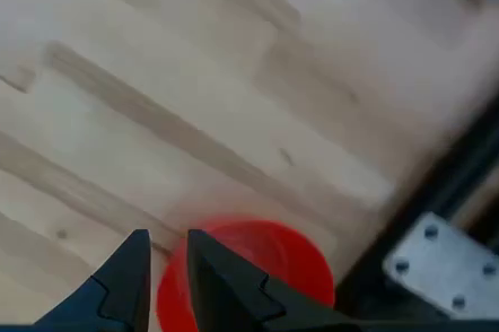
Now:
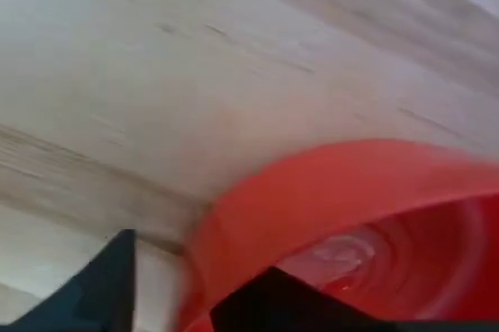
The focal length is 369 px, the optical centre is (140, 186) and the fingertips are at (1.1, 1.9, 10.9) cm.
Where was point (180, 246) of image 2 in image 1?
[167, 251]
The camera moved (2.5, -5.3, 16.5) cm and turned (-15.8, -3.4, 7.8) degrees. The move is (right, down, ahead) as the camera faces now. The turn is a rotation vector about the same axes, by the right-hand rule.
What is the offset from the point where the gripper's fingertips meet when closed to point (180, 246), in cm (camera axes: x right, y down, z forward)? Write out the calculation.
In image 1: (167, 251)
Lens distortion: small
Corrected for the turn = (167, 251) rotated by (15.8, 3.4, -7.8) degrees = (191, 143)
Shift in y = 143 - 246 = -103 px
Pixels from centre = 143 - 186 = -43 px
Depth = (focal length * move down - pixels from centre * move ahead) / shift = (369 * (-5.3) - (-43) * 16.5) / (-103) = (-1955.7 - (-709.5)) / (-103) = -1246.2 / (-103) = 12.1 cm
Right of the camera = (x - centre x) * depth / focal length = (180 - 140) * 12.1 / 369 = 1.3 cm
Down from the camera = (y - centre y) * depth / focal length = (246 - 186) * 12.1 / 369 = 2.0 cm
Offset = (right, down, depth) - fingertips = (1.3, 2.0, 12.1) - (1.1, 1.9, 10.9) = (0.2, 0.1, 1.2) cm
If I closed now, would that point be between the fingertips? maybe
